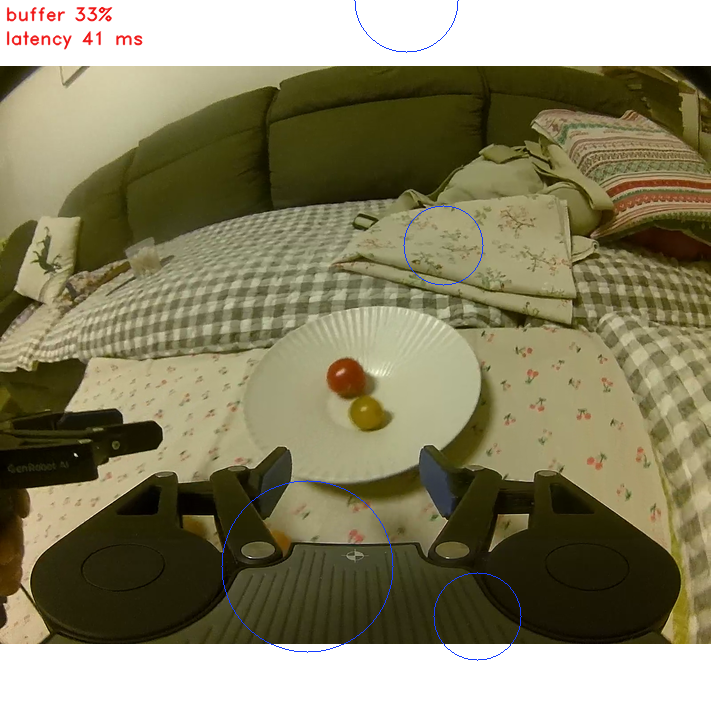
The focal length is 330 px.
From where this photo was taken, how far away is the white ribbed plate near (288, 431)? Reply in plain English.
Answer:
The depth is 278 millimeters.
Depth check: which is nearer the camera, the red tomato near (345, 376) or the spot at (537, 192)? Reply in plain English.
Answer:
The red tomato near (345, 376) is in front.
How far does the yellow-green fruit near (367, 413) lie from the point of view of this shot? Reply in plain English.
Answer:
About 277 millimeters from the camera.
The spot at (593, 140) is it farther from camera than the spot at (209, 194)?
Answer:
No.
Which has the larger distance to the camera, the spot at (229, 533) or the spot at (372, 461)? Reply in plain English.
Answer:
It would be the spot at (372, 461).
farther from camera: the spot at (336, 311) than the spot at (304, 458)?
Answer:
Yes.
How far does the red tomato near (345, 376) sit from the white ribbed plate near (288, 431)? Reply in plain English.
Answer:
That's roughly 71 millimeters.
